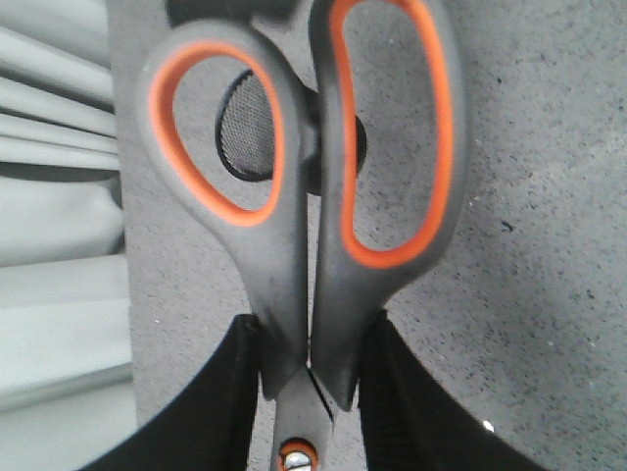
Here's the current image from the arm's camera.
- Based on this photo, what's the distance between the spot at pixel column 170, row 373 and the spot at pixel column 433, row 365?
(1) 16.8 centimeters
(2) 28.8 centimeters
(3) 49.4 centimeters
(4) 9.8 centimeters
- 2
- Which one is less deep in the scene, the spot at pixel column 170, row 373 or the spot at pixel column 227, row 388?
(1) the spot at pixel column 227, row 388
(2) the spot at pixel column 170, row 373
- 1
- Tell me how far it is between the spot at pixel column 481, row 108 and the spot at pixel column 96, row 260.
(1) 64.2 centimeters
(2) 44.5 centimeters
- 2
- Does the spot at pixel column 84, row 444 sit beyond the 60 centimeters mark from the camera?
(1) Yes
(2) No
- 2
- More than 90 centimeters between the camera and the spot at pixel column 166, row 24?
(1) Yes
(2) No
- 2
- Distance of the spot at pixel column 96, row 260 from the lens?
(1) 112.4 centimeters
(2) 56.1 centimeters
- 2
- Estimate the camera's range to the spot at pixel column 481, row 108.
(1) 36.6 centimeters
(2) 80.3 centimeters
- 1
